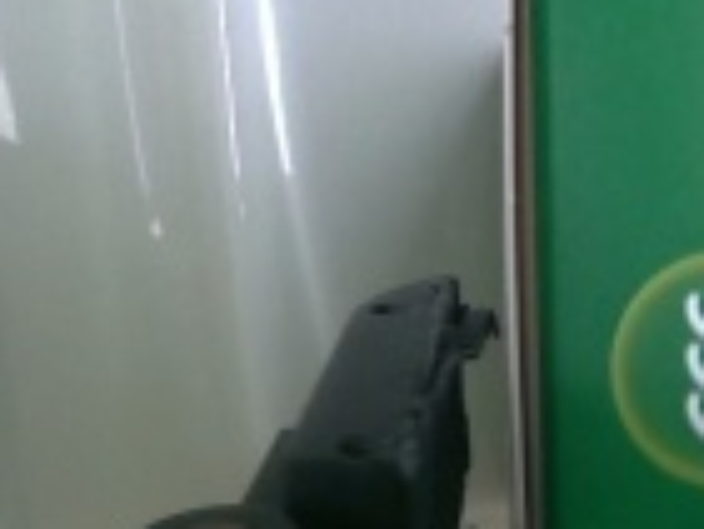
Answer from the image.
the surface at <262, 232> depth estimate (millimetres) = 222
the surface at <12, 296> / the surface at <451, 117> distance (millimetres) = 92
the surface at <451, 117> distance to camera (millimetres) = 217
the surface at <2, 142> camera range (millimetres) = 225
